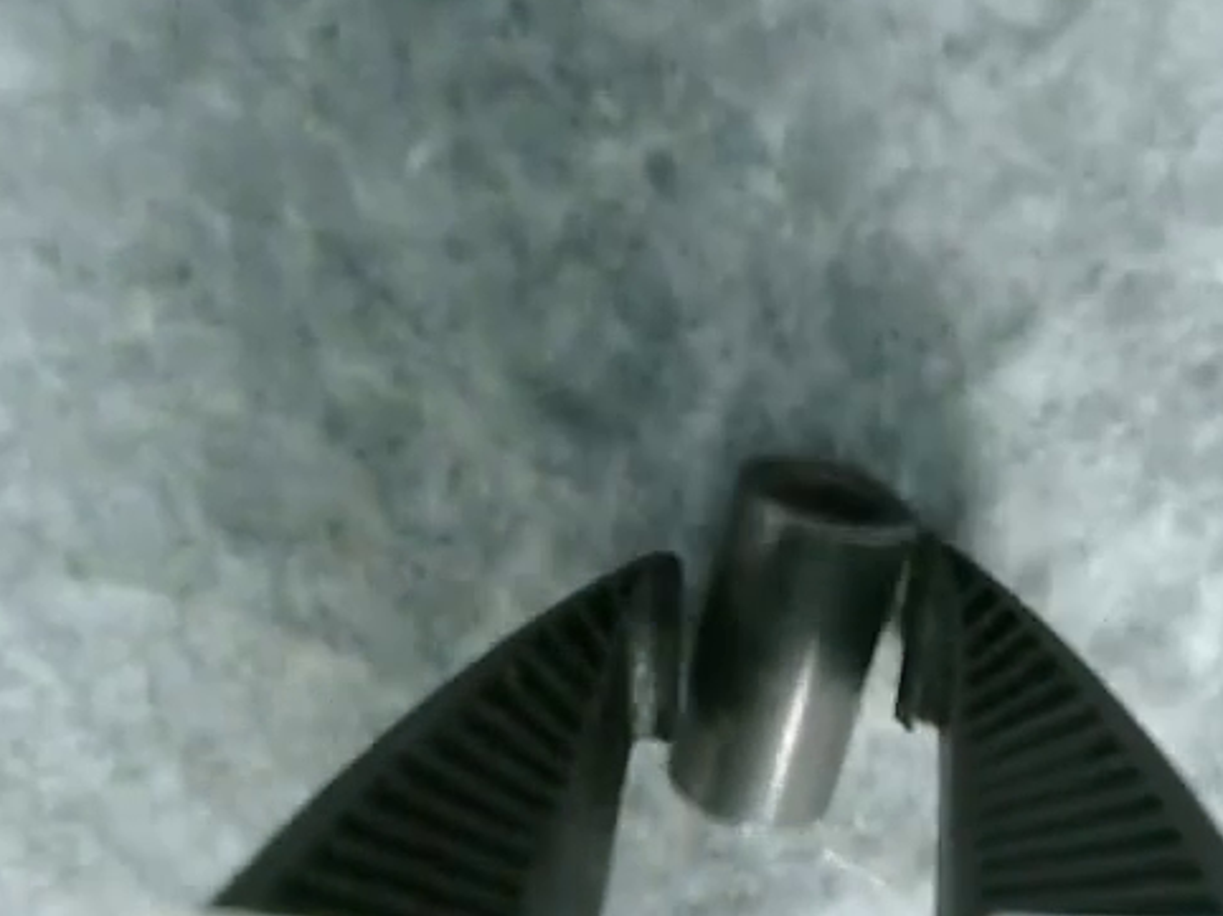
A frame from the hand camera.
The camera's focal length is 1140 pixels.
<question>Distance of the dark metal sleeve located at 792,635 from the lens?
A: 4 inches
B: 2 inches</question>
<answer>A</answer>
